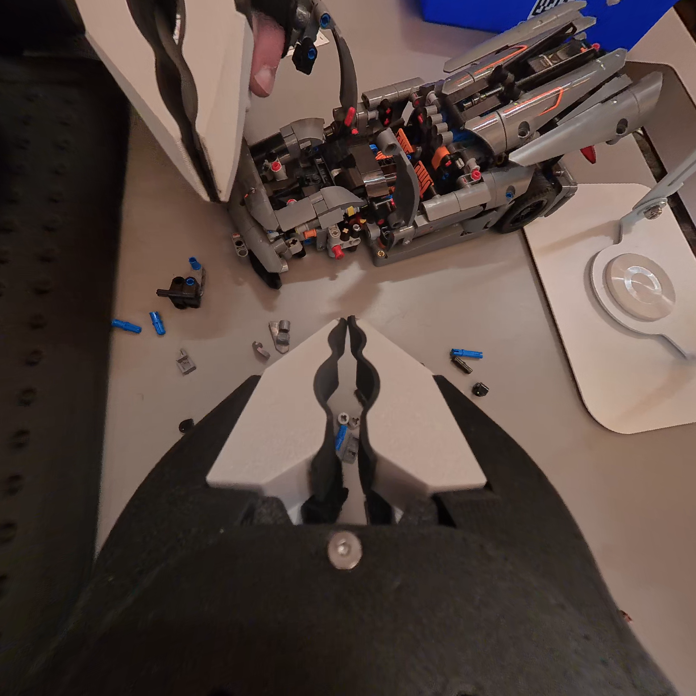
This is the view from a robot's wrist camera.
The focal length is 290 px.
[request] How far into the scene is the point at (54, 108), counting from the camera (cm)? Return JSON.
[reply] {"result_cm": 20.7}
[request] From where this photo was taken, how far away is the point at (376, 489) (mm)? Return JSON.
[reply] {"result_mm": 76}
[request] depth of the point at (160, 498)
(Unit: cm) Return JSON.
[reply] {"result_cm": 6.0}
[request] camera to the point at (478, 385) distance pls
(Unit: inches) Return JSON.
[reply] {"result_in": 8.2}
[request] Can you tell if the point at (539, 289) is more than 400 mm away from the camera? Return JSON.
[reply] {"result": false}
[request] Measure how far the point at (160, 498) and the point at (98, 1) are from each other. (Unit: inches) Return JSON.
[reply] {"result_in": 6.7}
